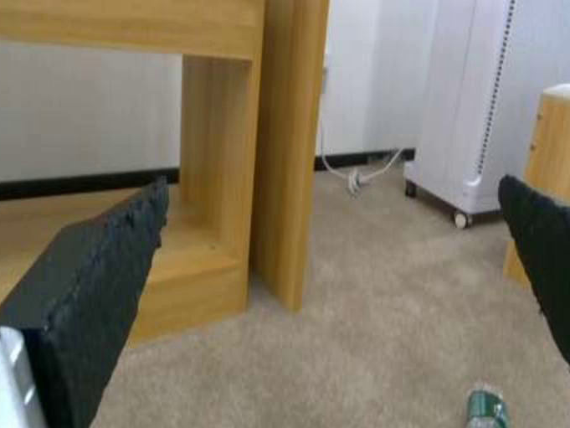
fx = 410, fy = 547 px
Now find how far the point at (155, 68) is from the bottle at (486, 424). Give it in mm. Reply in plain English. Answer: The point at (155, 68) lies at a distance from the bottle at (486, 424) of about 1146 mm.
At what distance from the camera does the bottle at (486, 424) appear (mm)? Reply in plain English. Answer: In this image, the depth of the bottle at (486, 424) is roughly 650 mm.
distance camera the point at (155, 68)
Give it in mm. Reply in plain English. Answer: The estimated depth of the point at (155, 68) from the camera is 1298 mm.
What is the true 3D distance from the point at (341, 191) to the point at (300, 239) (mm)? Reply in plain English. Answer: Taking depth into account, the point at (341, 191) and the point at (300, 239) are 759 mm apart.
Compute the depth of the point at (341, 191) in camera coordinates. Give it in mm. Reply in plain English. Answer: The camera sees the point at (341, 191) at a depth of 1606 mm.
Estimate the camera's range to the point at (418, 203). Give it in mm. Reply in plain English. Answer: The point at (418, 203) is at a depth of 1585 mm.
